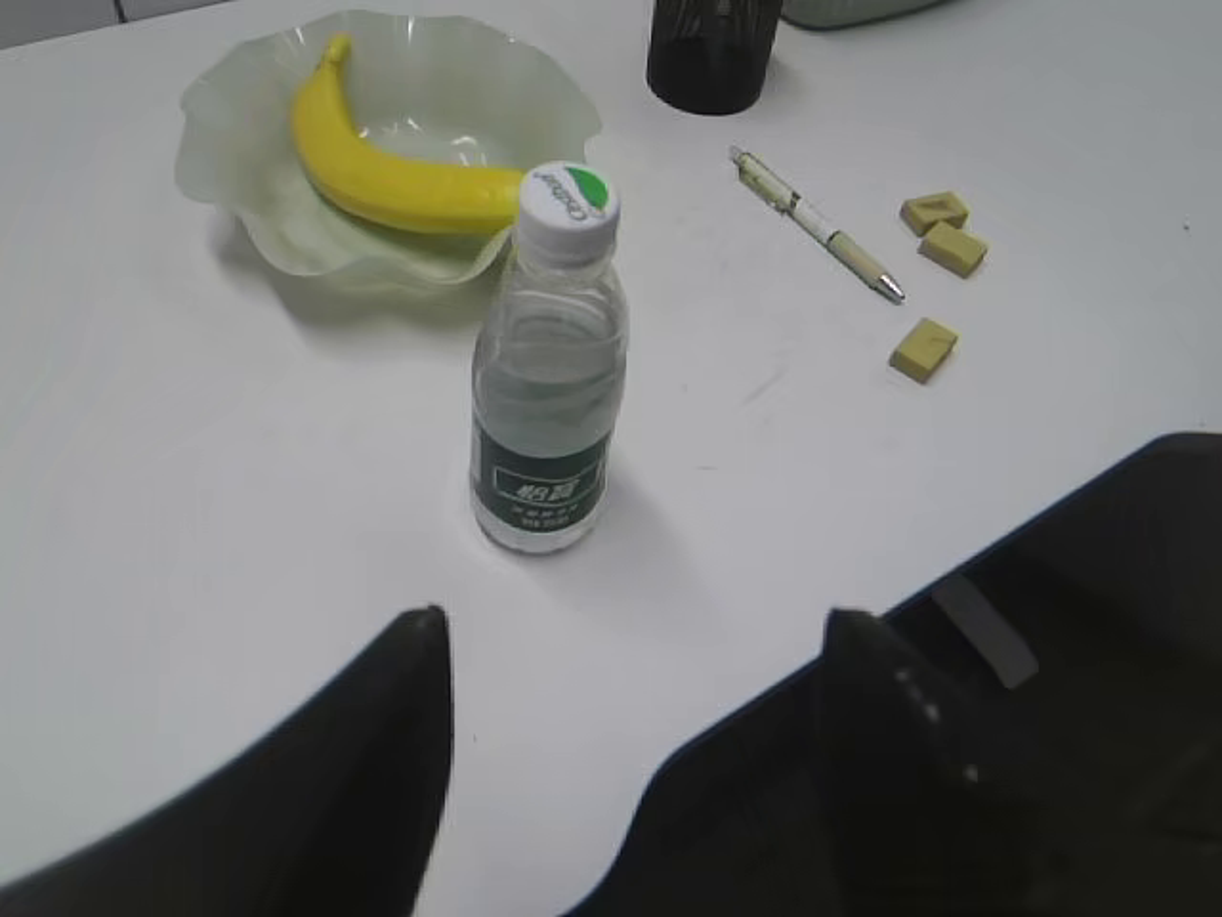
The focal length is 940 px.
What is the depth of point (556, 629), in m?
0.373
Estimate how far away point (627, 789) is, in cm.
33.8
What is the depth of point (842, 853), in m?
0.107
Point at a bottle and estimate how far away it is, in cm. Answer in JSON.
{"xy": [548, 362], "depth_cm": 29.9}
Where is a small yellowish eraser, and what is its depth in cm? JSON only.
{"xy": [923, 352], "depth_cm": 47.1}
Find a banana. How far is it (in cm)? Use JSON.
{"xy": [417, 195], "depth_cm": 46.6}
